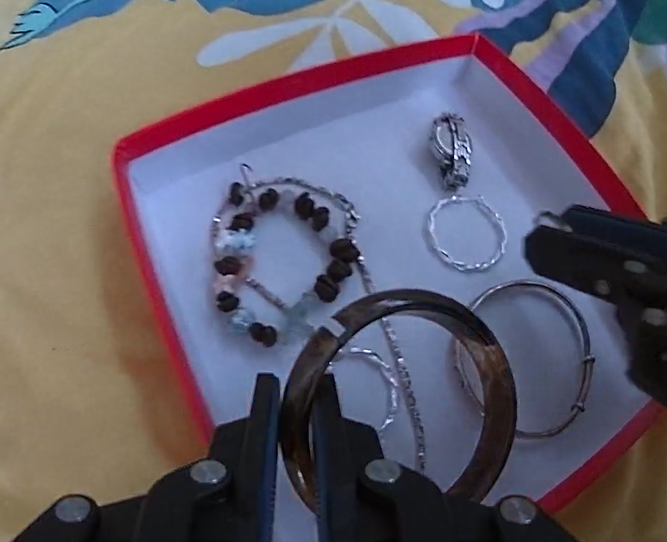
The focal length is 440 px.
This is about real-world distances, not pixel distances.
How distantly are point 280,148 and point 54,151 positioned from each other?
0.13m

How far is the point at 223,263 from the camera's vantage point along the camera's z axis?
0.18 metres

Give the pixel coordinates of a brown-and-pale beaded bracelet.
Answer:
(281, 262)

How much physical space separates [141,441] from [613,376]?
0.677 feet

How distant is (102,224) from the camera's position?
190 mm

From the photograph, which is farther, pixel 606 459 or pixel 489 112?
pixel 489 112

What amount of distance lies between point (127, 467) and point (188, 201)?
0.12 metres

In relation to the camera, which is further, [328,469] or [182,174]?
[182,174]

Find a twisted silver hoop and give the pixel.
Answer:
[467,241]

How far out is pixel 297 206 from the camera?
0.637 feet

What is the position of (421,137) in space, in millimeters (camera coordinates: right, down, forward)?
(47, -70, 223)

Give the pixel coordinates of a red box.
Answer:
[152, 248]

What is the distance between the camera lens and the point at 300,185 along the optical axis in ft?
0.67

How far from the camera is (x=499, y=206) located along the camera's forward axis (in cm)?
20.8

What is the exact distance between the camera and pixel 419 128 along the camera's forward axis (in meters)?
0.23

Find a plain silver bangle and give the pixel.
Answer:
(554,363)

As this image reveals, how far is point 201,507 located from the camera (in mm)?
70

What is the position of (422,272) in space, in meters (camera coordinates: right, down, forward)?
(0.039, 0.001, 0.191)

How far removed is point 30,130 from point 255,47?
152 millimetres

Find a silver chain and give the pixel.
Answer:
(396, 355)

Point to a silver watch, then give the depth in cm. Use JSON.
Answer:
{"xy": [451, 151], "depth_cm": 20.7}

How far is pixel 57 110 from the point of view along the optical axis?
0.734ft

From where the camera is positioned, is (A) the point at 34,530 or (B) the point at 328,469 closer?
(A) the point at 34,530
